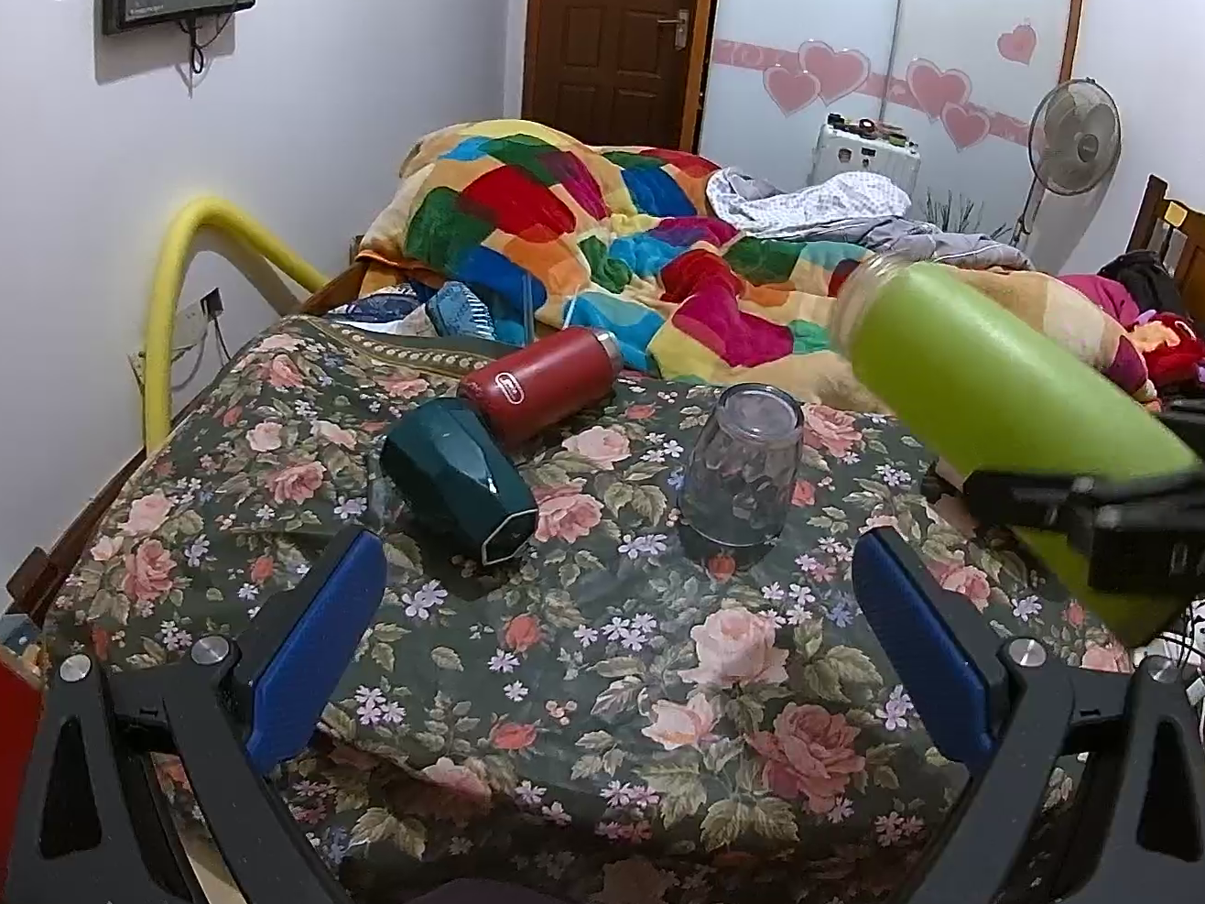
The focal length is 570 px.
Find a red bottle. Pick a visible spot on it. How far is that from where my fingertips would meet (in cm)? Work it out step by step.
Where the fingertips would meet: pixel (618, 519), depth ≈ 13.1 cm
Red bottle: pixel (569, 371), depth ≈ 40.8 cm
Ahead = object depth - fingertip depth = 40.8 - 13.1 = 27.7 cm
Right of the fingertips ≈ -3.6 cm
Down from the fingertips ≈ -3.6 cm
Straight-line distance = √(ahead² + right² + down²) = √(27.7² + (-3.6)² + (-3.6)²) = 28.2 cm
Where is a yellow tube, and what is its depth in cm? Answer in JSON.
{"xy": [207, 210], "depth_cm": 100.5}
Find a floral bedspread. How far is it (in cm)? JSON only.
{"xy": [660, 730], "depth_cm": 24.5}
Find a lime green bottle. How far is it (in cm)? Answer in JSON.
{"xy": [975, 383], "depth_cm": 17.0}
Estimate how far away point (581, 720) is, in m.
0.25
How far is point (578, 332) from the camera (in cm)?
43.0
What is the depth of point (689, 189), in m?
1.11
